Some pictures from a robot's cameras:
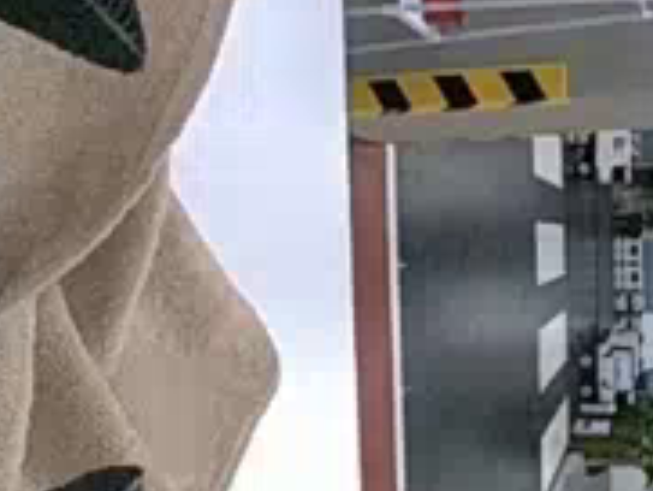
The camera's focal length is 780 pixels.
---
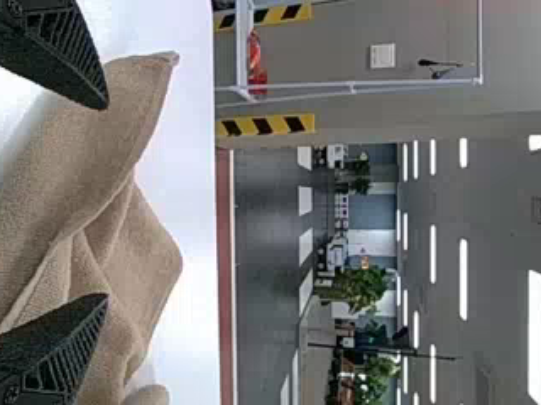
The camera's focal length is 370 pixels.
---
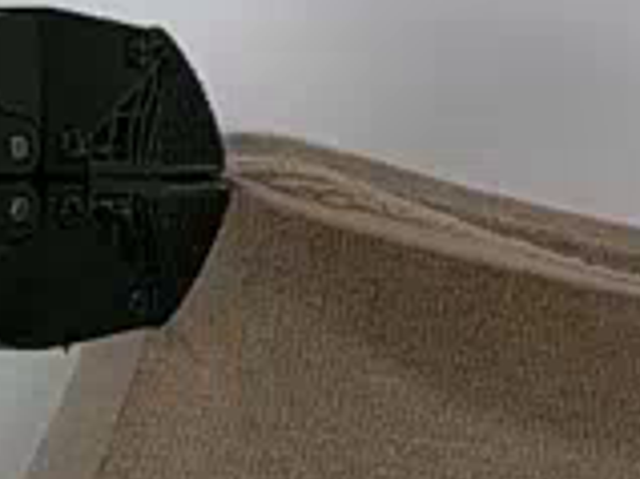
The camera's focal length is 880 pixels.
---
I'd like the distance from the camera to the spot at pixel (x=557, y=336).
I'd say 25.3 cm.

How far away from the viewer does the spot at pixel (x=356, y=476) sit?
The camera is 24.7 cm from the spot at pixel (x=356, y=476).

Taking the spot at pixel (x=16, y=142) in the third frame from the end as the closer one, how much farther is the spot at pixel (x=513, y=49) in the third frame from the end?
Depth difference is 175.2 cm.

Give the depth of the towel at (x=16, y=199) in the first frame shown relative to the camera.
Roughly 28.8 cm from the viewpoint.

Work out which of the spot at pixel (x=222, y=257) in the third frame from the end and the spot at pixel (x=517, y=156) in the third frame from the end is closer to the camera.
Going with the spot at pixel (x=222, y=257) in the third frame from the end.

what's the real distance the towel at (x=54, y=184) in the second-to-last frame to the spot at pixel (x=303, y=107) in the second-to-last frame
Just about 191.8 cm.

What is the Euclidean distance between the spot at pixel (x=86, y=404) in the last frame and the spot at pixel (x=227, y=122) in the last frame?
Just about 9.0 cm.

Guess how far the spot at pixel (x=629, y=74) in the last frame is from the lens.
About 28.5 cm.

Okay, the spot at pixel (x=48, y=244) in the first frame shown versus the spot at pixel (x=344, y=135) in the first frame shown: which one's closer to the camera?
I'd say the spot at pixel (x=48, y=244) in the first frame shown.

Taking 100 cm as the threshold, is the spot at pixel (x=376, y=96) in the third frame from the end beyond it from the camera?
Yes.

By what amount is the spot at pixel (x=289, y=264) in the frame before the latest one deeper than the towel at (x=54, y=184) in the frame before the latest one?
539.9 cm.

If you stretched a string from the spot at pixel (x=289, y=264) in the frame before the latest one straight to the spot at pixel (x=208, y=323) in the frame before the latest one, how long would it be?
Best guess: 517.8 cm.

